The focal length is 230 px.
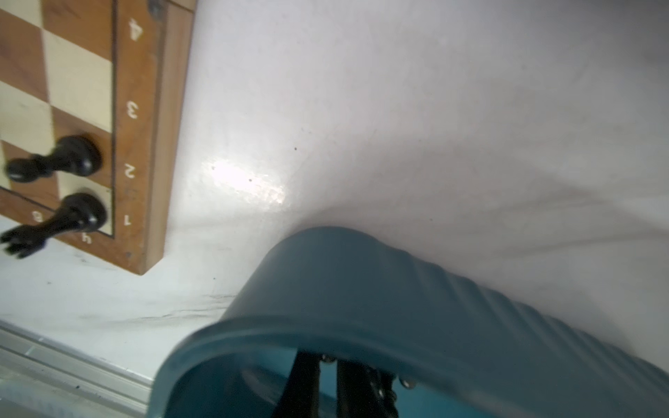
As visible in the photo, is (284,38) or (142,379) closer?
(284,38)

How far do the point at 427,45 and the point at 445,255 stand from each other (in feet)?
0.28

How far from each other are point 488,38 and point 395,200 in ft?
0.20

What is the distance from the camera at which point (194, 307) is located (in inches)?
5.88

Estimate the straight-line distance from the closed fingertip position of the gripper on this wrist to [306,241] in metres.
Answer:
0.03

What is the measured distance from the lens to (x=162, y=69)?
0.08 metres

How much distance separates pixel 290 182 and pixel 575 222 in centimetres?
12.3

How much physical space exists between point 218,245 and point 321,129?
82 millimetres

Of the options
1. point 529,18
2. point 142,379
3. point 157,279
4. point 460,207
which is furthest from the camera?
point 142,379

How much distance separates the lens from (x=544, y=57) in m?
0.08

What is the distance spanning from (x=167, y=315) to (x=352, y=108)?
0.560ft

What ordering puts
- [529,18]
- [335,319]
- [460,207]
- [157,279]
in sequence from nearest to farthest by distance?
[335,319] < [529,18] < [460,207] < [157,279]

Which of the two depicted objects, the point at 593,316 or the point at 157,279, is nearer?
the point at 593,316

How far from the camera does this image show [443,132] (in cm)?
9.2

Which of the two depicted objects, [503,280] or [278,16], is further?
[503,280]

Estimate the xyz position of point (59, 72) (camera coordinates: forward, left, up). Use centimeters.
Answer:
(8.7, 10.0, 4.4)

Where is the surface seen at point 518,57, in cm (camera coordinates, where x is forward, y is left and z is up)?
(8.0, -6.7, 4.5)

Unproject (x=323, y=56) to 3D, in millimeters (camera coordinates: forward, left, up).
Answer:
(88, 1, 49)

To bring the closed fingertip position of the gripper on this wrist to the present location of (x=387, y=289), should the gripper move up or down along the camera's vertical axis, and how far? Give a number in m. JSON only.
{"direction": "up", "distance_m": 0.025}

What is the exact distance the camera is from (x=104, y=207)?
108mm

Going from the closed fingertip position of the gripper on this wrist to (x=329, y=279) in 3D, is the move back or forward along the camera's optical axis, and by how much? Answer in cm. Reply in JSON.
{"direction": "back", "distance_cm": 2.7}

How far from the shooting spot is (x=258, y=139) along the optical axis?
0.10 meters

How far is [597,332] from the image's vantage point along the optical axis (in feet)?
0.38

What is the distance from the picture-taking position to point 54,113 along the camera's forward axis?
0.09 meters

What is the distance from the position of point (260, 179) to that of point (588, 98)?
12.9 cm

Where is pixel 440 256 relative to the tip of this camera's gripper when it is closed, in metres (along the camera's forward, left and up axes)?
(0.018, -0.057, 0.024)

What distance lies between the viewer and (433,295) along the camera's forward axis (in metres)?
0.08
